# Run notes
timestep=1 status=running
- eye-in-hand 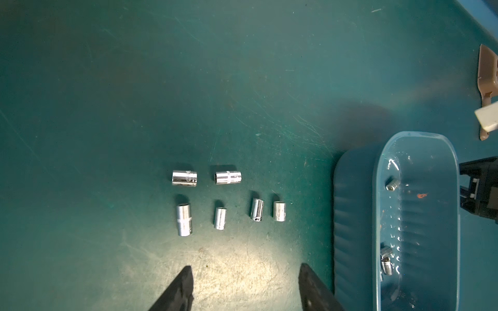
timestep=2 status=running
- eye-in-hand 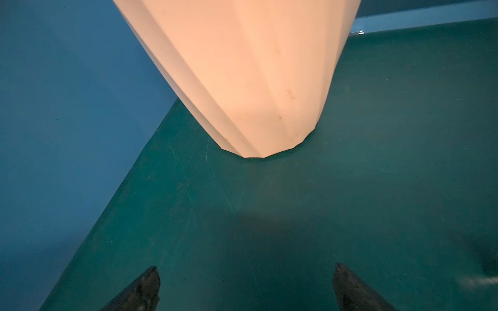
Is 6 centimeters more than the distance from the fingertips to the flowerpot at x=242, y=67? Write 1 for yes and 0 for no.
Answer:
0
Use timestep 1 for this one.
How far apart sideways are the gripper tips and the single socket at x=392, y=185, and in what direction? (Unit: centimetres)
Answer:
Right 21.8 centimeters
